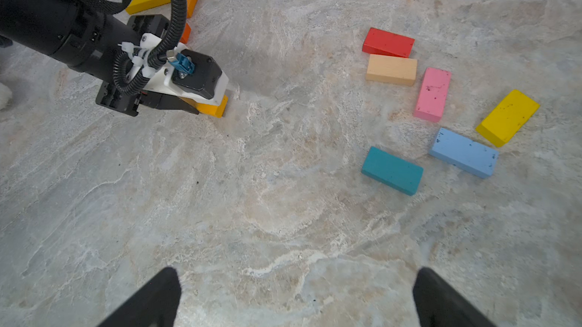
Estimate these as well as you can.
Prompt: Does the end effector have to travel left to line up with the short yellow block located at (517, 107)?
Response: No

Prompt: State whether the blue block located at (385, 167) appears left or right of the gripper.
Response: Right, no doubt.

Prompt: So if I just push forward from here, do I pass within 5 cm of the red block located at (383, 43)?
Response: No

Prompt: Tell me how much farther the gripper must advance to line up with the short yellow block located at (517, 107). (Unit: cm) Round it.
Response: Around 21 cm to go.

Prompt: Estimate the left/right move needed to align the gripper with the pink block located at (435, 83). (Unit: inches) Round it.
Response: From here, 6 in to the right.

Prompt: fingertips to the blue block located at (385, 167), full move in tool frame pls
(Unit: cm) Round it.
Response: Move the gripper 9 cm to the right, 6 cm down and 18 cm forward.

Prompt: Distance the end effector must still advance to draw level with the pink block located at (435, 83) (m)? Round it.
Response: About 0.24 m, forward only.

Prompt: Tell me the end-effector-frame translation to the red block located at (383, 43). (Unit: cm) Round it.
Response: Using the gripper's own axes, the move from the fingertips to the red block located at (383, 43) is 11 cm to the right, 4 cm up and 29 cm forward.

